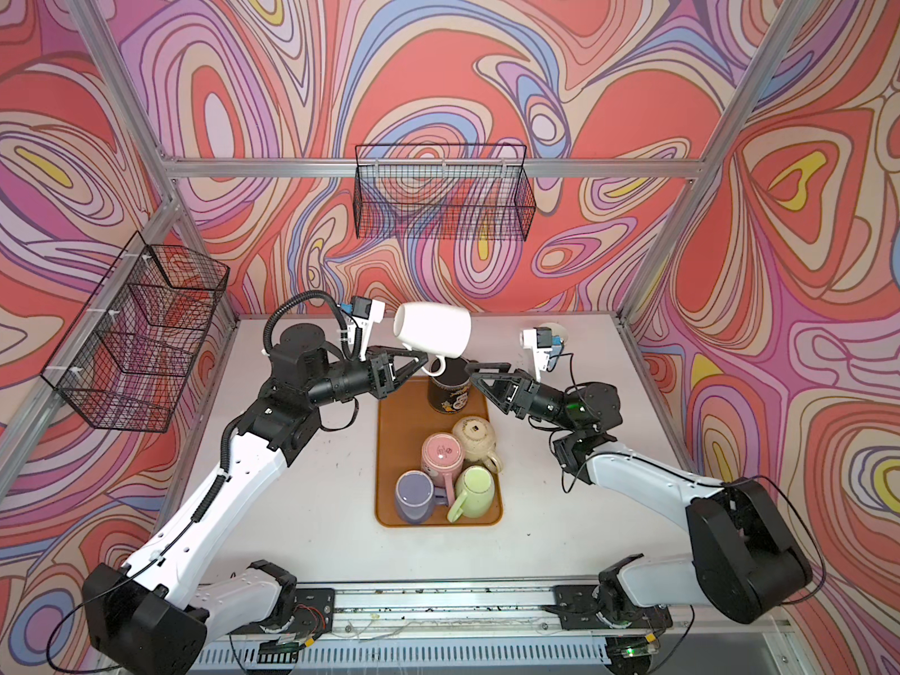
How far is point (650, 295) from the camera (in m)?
1.161
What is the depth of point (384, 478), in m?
0.910
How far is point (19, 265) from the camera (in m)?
0.591
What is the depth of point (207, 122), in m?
0.855
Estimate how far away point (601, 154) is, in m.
0.919
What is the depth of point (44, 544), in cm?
63.1
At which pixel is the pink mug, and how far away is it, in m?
(442, 453), 0.831 m
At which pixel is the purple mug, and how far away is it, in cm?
(415, 492), 81.2 cm
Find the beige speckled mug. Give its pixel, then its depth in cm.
(477, 435), 88.2 cm
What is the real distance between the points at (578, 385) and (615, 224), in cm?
60.8
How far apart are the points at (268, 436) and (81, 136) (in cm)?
64.6
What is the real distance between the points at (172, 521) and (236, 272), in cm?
85.5
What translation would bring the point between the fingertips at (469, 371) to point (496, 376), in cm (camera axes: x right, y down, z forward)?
3.5, 0.5, -4.6
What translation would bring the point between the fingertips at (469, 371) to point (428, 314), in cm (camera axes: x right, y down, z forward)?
-7.0, -9.0, -5.8
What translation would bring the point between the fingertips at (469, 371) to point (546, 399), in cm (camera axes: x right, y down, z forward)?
12.1, 4.4, -2.0
